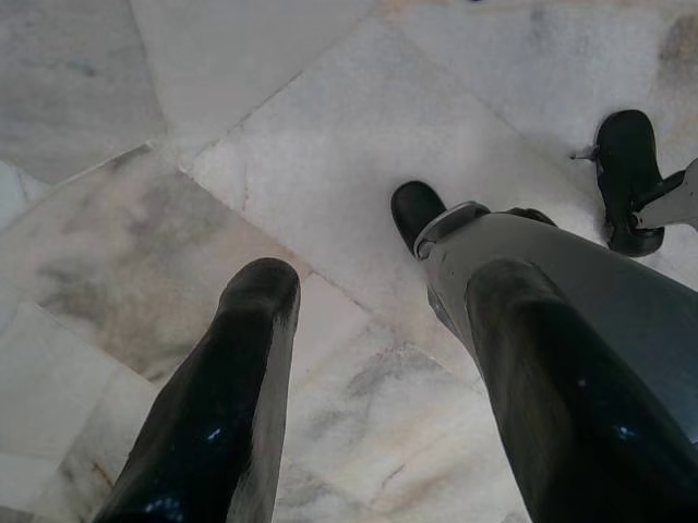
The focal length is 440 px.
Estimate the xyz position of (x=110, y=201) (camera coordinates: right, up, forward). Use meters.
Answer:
(-0.320, 0.083, 0.589)

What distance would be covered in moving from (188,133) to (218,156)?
0.05m

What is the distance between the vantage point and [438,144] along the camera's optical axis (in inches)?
22.24

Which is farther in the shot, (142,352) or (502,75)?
(142,352)

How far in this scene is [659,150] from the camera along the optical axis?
556 mm

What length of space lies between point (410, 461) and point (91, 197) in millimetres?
600

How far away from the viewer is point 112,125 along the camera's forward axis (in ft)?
1.84

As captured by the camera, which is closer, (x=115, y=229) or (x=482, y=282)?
(x=482, y=282)

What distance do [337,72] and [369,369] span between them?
0.41 m

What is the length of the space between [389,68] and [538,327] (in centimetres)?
53.5

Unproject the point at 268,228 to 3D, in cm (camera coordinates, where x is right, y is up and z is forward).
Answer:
(-10.7, 4.6, 59.3)

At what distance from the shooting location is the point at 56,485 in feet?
2.44

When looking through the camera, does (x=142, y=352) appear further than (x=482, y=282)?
Yes

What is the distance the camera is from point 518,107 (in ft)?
1.81

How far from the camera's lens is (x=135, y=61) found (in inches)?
21.25

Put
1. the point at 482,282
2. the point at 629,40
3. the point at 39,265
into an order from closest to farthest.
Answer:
1. the point at 482,282
2. the point at 629,40
3. the point at 39,265

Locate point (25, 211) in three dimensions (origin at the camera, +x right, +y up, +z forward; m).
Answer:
(-0.446, 0.070, 0.601)

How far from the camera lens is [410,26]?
0.53 meters

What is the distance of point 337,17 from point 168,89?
22.8cm

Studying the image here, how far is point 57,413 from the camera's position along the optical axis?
693 millimetres

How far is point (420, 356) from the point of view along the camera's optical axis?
62.8 cm

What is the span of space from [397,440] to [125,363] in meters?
0.42

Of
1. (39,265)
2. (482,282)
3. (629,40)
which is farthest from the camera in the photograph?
(39,265)
